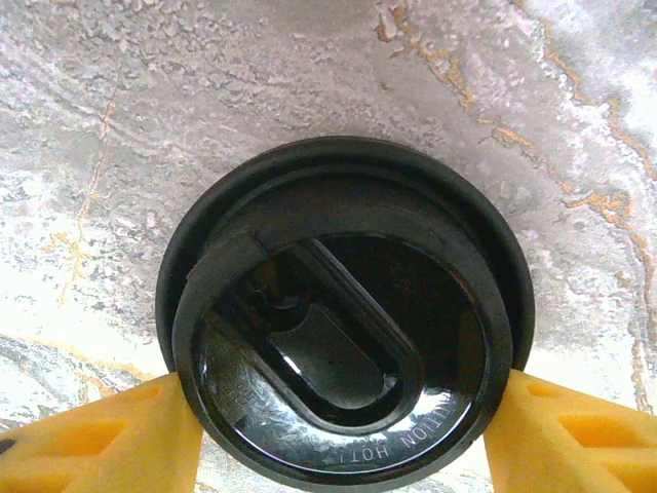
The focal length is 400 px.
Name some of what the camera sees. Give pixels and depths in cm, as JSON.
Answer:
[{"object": "round black lid", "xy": [344, 319], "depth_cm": 8.1}]

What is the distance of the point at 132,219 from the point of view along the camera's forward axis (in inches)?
3.81

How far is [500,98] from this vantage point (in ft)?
0.276

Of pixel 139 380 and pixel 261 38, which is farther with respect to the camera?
pixel 139 380

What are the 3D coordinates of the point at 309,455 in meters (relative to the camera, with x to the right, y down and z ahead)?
(-0.006, 0.049, 0.094)

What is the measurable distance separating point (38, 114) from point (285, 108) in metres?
0.056

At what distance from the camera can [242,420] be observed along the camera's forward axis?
0.091 m

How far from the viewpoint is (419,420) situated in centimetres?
8.8

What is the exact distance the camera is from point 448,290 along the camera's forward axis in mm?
78

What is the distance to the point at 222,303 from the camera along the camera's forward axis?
3.14 inches

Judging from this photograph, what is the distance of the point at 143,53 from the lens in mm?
85

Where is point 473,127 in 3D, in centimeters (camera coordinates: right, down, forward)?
(3.0, -2.6, 8.6)

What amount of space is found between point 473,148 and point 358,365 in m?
0.053

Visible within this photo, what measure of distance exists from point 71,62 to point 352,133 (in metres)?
0.063

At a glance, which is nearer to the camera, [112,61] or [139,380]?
[112,61]

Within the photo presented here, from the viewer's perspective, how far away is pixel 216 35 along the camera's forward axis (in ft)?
0.273

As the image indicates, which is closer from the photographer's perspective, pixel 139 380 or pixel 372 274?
pixel 372 274
